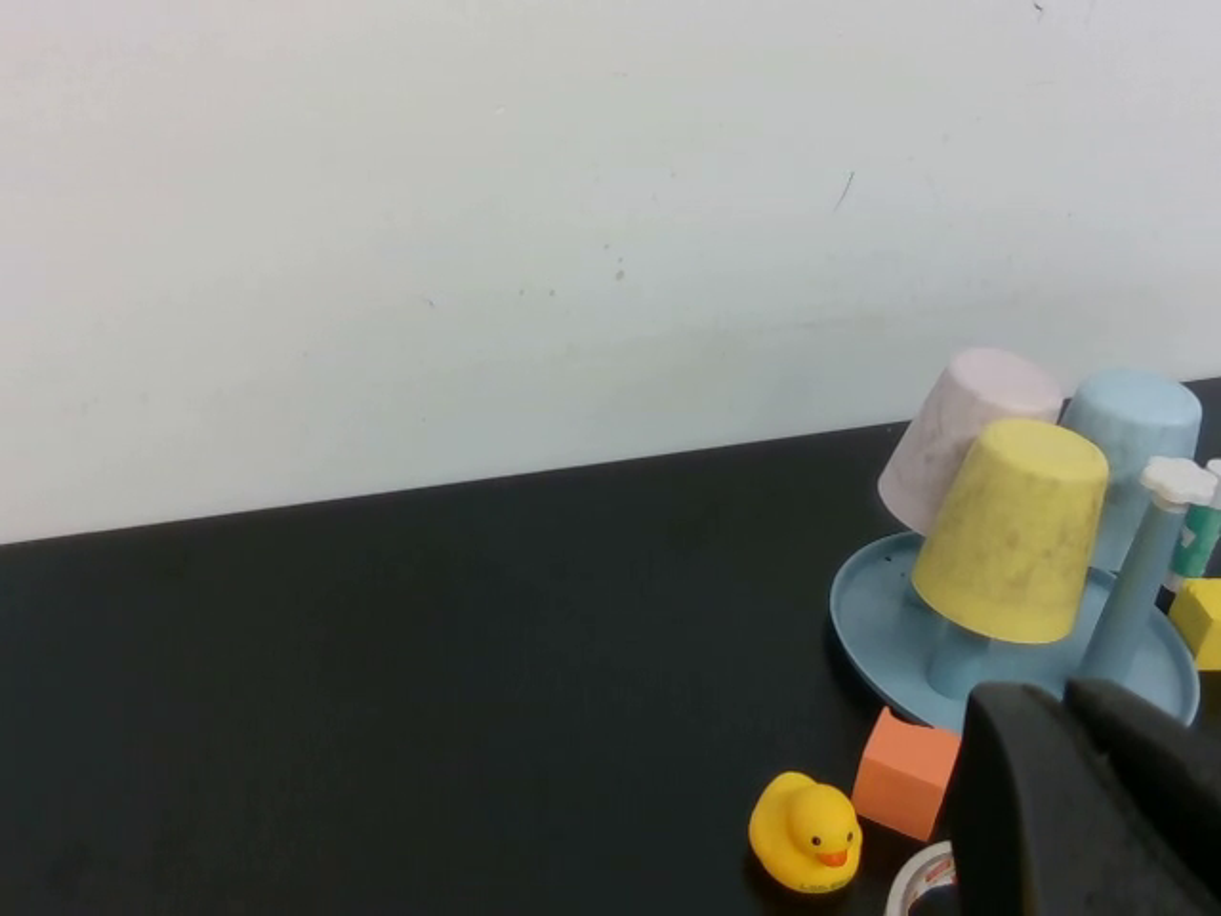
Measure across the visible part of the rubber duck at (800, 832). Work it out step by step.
Real size ≈ 4.5 cm
Endpoints: (754, 813), (859, 858)
Apparent size = √((859 − 754)² + (858 − 813)²) = 114 px
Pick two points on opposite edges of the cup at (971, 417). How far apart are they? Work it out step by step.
Real size ≈ 10.1 cm
Endpoints: (882, 496), (1032, 364)
Apparent size = √((1032 − 882)² + (496 − 364)²) = 200 px
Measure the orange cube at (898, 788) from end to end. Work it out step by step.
Real size ≈ 4.5 cm
Endpoints: (887, 825), (920, 725)
Apparent size = √((920 − 887)² + (825 − 725)²) = 105 px
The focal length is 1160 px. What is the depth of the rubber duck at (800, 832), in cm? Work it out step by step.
Depth = focal length × real size / apparent size = 1160 × 4.5 / 114 = 45.8 cm
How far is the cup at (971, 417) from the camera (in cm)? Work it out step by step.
Depth = focal length × real size / apparent size = 1160 × 10.1 / 200 = 58.6 cm
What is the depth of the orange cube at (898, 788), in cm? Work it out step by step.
Depth = focal length × real size / apparent size = 1160 × 4.5 / 105 = 49.7 cm
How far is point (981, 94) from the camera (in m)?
0.736
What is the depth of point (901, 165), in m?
0.739
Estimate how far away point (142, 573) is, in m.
0.599
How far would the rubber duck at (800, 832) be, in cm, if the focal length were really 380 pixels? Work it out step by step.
Depth = focal length × real size / apparent size = 380 × 4.5 / 114 = 15.0 cm
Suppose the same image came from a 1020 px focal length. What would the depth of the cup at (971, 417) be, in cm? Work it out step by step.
Depth = focal length × real size / apparent size = 1020 × 10.1 / 200 = 51.5 cm
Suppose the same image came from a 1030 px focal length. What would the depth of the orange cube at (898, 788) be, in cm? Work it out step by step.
Depth = focal length × real size / apparent size = 1030 × 4.5 / 105 = 44.1 cm
